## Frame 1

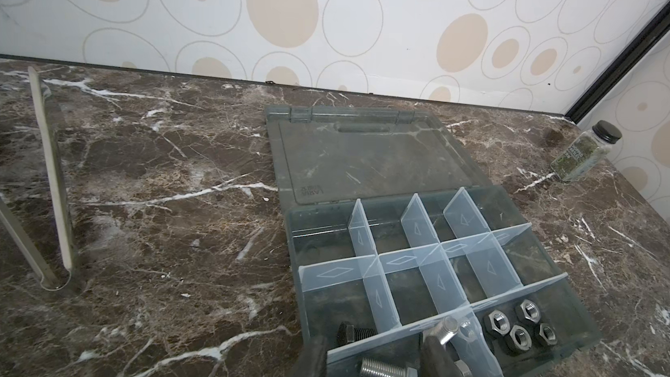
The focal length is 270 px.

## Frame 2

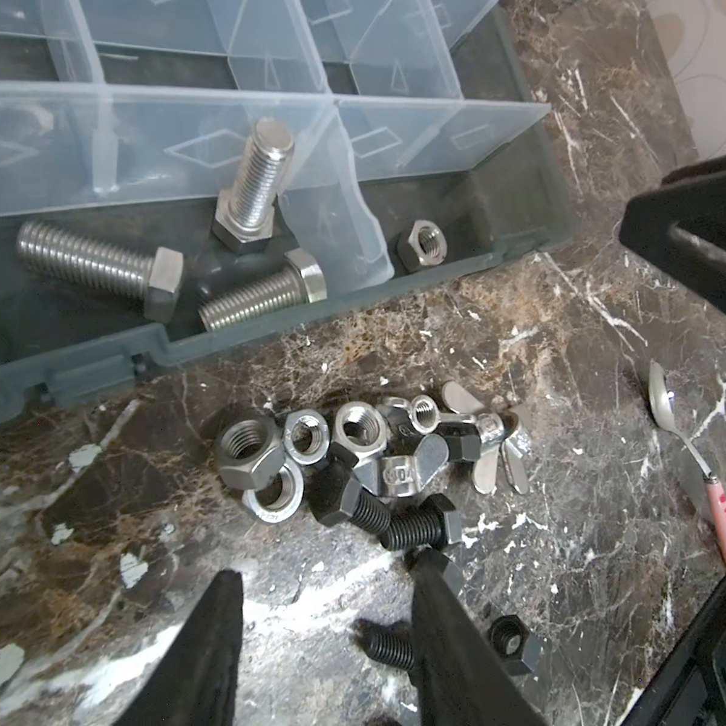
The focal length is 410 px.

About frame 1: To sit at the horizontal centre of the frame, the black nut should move left.
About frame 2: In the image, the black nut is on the right.
